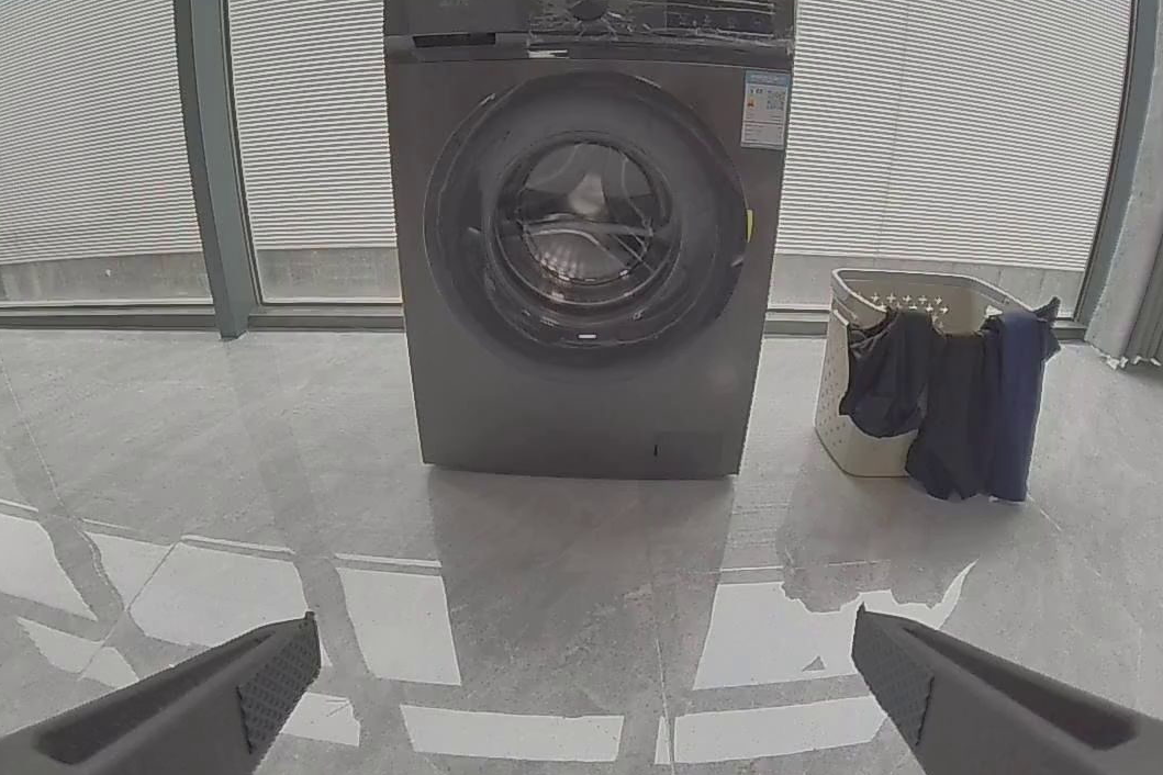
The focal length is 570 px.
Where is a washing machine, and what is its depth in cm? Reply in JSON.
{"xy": [585, 131], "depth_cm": 77.5}
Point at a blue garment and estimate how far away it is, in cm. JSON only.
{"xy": [1025, 330], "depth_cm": 84.3}
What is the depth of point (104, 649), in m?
0.612
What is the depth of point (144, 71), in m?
1.397
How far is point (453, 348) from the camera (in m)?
0.929
